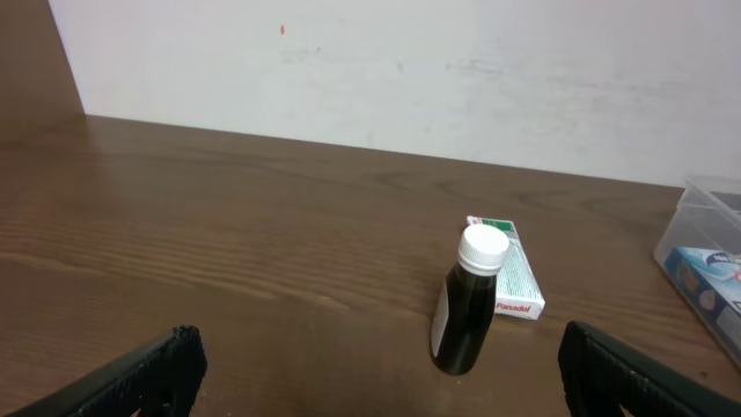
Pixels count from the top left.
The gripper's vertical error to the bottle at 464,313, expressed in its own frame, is 98 millimeters down.
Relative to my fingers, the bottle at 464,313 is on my right.
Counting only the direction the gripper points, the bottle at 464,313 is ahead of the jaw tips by 121 millimeters.
